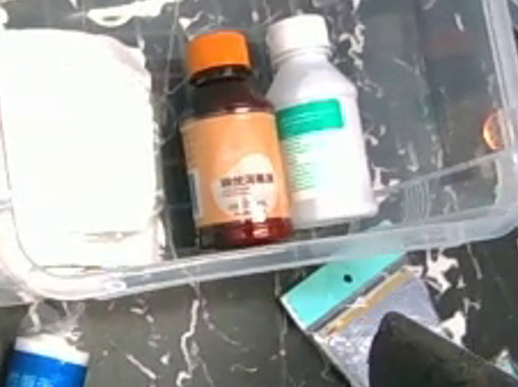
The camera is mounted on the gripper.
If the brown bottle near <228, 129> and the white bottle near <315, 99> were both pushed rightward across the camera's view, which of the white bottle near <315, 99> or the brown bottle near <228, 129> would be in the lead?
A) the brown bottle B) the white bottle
B
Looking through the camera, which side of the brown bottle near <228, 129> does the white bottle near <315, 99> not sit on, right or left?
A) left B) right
A
